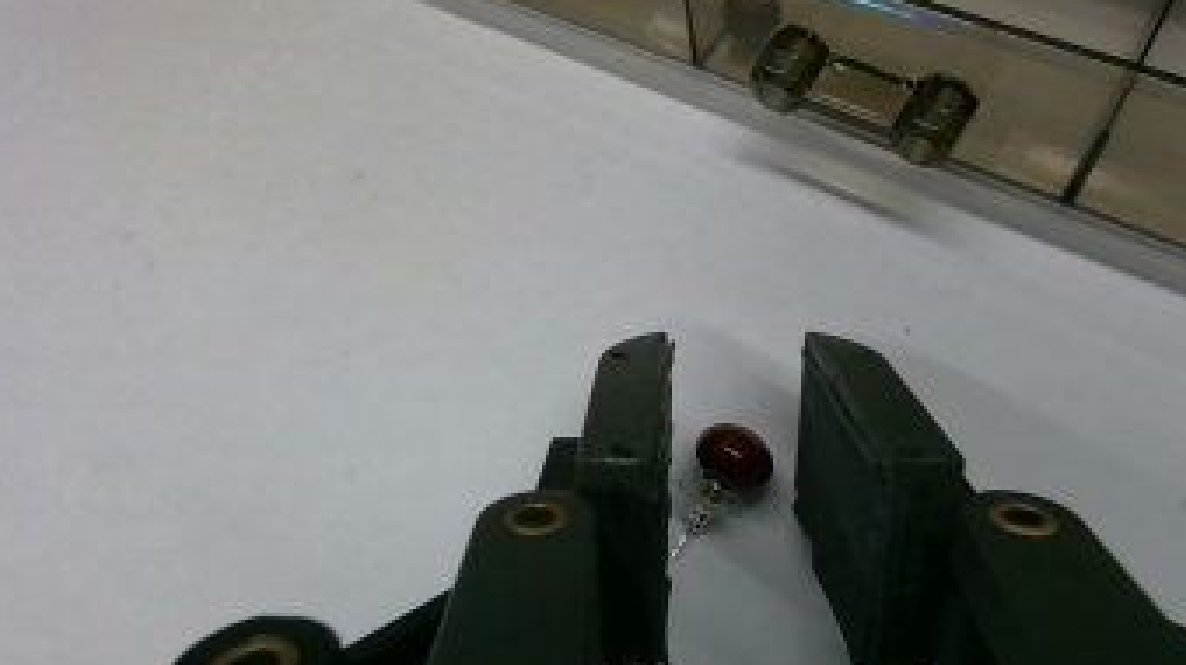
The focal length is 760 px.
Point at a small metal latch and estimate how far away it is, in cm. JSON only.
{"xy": [904, 110], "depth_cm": 11.6}
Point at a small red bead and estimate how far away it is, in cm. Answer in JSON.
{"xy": [736, 460], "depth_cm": 10.3}
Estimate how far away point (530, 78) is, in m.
0.153
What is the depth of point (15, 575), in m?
0.120
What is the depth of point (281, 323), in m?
0.135
